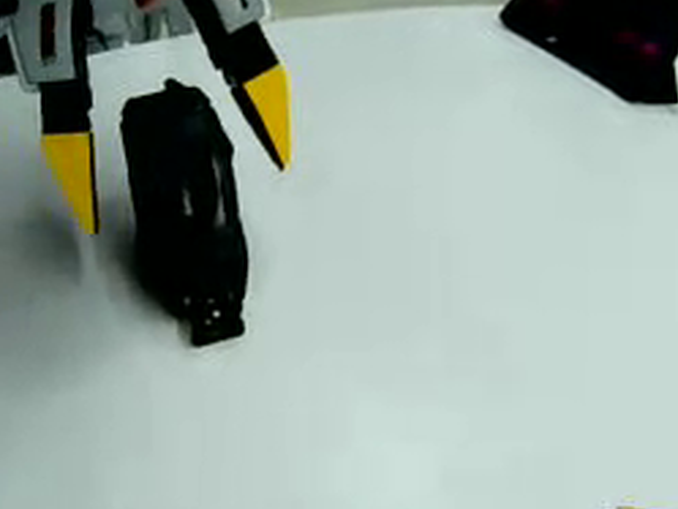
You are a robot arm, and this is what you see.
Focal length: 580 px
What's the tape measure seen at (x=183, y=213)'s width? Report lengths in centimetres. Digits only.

4.5

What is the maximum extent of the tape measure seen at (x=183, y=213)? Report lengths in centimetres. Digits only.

12.6

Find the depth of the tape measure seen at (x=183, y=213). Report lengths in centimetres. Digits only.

24.0

